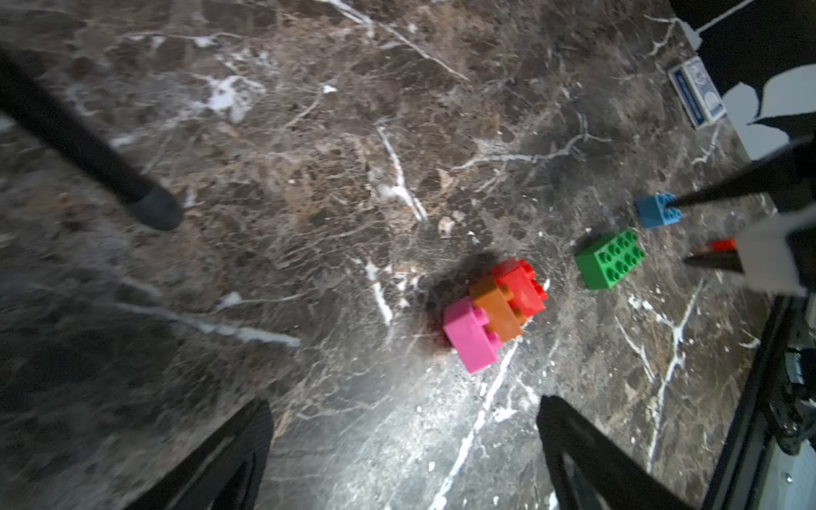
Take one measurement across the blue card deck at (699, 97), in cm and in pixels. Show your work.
True span ≈ 9.3 cm
Endpoints: (682, 63), (712, 124)
Apparent span = √((712 − 682)² + (124 − 63)²) = 68 px
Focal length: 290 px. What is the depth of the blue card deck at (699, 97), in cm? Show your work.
Depth = focal length × true span / apparent span = 290 × 9.3 / 68 = 39.7 cm
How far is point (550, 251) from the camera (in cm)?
25.3
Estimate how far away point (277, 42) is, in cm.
19.1
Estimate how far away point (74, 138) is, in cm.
9.3
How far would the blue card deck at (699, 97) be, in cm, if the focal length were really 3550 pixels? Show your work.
Depth = focal length × true span / apparent span = 3550 × 9.3 / 68 = 485.5 cm
